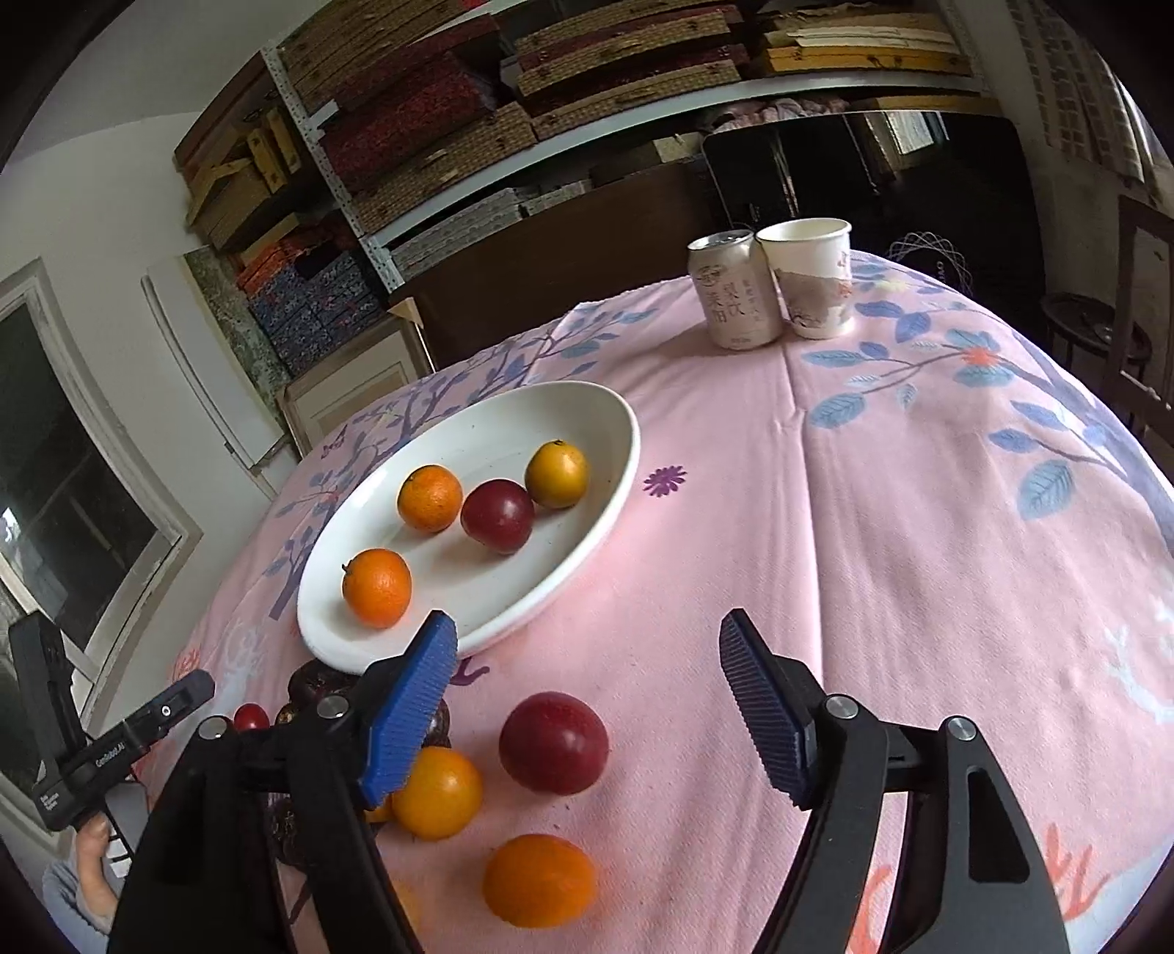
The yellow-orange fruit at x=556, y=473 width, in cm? Probably around 3.8 centimetres.
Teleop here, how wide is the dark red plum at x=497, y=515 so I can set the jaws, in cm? It's about 4.0 centimetres across.
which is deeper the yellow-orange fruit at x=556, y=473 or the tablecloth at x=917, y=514 The yellow-orange fruit is deeper.
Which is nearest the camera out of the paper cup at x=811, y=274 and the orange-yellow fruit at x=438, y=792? The orange-yellow fruit is nearer.
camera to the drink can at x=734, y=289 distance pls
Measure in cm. Looks like 30.0 centimetres.
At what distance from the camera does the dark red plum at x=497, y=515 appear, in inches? Around 9.3 inches.
